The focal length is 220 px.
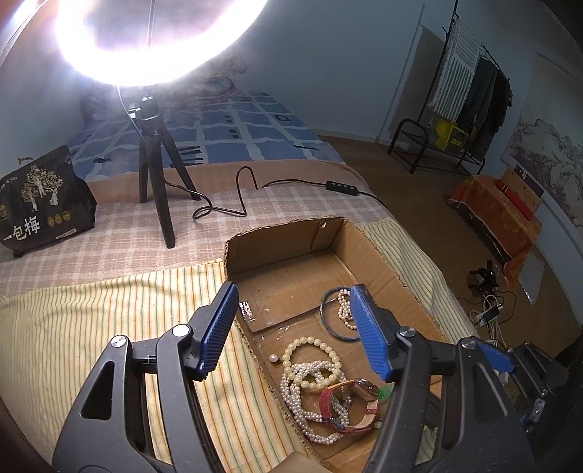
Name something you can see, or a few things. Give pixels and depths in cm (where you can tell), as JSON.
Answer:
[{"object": "black bag", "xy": [39, 203]}, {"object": "box", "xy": [284, 236], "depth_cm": 26.8}, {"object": "tripod", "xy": [156, 174], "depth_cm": 24.7}, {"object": "necklace", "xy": [302, 411]}]

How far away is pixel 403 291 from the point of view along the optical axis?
8.98 inches

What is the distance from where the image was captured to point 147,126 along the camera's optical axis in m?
0.215

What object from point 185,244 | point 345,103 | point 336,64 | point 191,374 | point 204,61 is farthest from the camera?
point 345,103

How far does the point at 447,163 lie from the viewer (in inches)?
84.93

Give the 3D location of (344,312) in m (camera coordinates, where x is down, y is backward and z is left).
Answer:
(0.098, -0.248, -0.062)

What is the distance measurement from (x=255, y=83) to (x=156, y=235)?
1.401 meters

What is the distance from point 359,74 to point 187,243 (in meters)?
1.799

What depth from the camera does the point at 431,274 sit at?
0.323 meters

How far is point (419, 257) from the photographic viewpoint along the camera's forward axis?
0.349 metres

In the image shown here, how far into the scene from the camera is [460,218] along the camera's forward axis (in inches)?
49.86

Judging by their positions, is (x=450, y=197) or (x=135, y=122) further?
(x=450, y=197)

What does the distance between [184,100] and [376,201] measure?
0.893 meters

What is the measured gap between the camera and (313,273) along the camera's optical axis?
287 millimetres

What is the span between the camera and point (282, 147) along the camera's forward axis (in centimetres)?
61.3

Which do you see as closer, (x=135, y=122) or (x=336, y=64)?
(x=135, y=122)

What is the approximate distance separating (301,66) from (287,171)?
4.203ft

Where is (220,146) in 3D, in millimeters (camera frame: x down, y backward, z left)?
(-228, -560, 194)
